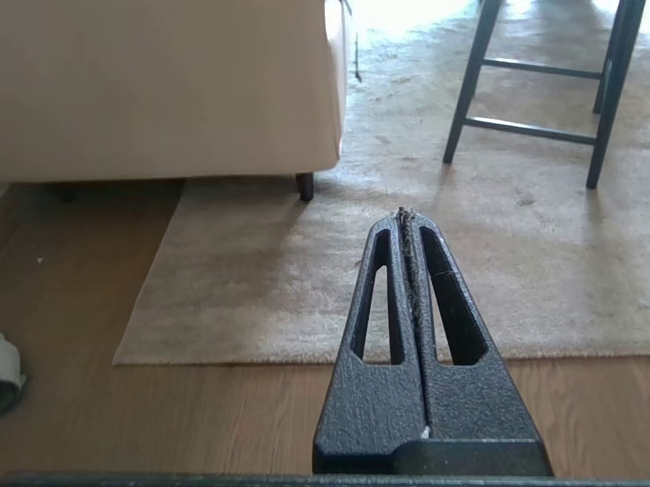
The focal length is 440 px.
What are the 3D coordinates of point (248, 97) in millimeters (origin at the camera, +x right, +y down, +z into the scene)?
(-144, -277, 842)

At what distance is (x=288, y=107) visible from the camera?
0.850 meters

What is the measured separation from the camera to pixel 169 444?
759mm

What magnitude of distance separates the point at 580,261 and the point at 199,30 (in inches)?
34.39

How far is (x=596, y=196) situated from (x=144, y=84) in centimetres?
103.3

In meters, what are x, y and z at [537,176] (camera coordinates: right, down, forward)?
(0.554, -0.175, 1.084)

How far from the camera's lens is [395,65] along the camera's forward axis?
152.5cm

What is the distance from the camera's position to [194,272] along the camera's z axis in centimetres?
99.6

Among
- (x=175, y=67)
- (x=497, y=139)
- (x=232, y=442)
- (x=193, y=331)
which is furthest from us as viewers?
(x=497, y=139)

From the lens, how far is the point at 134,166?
3.245 feet

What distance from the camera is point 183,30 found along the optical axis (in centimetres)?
75.7

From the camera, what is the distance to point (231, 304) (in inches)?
36.40

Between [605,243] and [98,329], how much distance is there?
110.7 centimetres

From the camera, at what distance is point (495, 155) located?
1.156 meters

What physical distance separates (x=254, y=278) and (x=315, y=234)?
0.574ft

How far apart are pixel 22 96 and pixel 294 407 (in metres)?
0.777

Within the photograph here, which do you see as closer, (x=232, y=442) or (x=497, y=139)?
(x=232, y=442)

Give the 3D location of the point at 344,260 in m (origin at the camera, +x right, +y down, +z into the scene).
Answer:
(0.044, 0.040, 0.968)

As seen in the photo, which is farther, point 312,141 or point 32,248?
point 32,248

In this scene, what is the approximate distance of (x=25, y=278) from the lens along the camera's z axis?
1.053m

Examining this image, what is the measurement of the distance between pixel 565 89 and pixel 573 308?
86.6 cm

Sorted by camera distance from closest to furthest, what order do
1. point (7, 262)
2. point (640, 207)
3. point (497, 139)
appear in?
point (640, 207), point (7, 262), point (497, 139)
